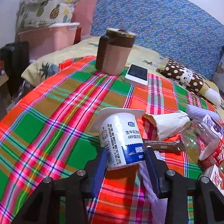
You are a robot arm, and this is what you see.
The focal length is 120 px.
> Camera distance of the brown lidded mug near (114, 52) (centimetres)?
29.0 cm.
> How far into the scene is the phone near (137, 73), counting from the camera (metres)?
0.357 m.
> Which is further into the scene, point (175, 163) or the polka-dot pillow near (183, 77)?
The polka-dot pillow near (183, 77).
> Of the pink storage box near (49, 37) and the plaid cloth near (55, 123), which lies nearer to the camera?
The plaid cloth.
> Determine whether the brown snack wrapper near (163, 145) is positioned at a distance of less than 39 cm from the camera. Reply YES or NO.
YES.
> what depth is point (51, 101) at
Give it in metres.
0.206 m.
